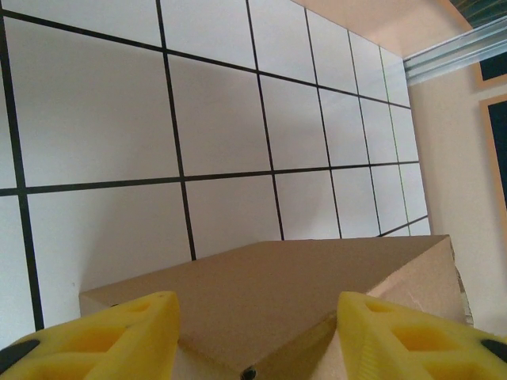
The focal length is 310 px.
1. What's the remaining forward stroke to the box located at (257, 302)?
about 0.014 metres
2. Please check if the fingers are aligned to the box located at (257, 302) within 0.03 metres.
yes
